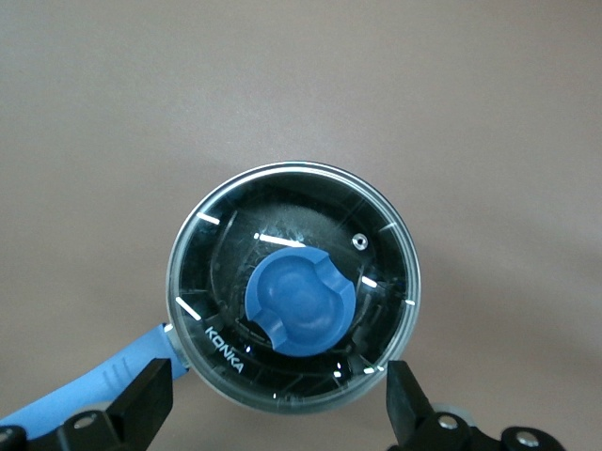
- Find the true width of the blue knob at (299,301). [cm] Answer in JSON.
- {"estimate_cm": 5.3}
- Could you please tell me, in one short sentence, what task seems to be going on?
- The gripper seems to be positioned to handle a small lidded pot.
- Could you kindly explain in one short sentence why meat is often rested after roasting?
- Resting helps the meat keep more of its juices when it is cut.
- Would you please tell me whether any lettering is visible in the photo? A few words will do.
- Yes, there is lettering.
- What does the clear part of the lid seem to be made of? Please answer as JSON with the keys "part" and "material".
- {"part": "clear part of the lid", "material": "glass"}
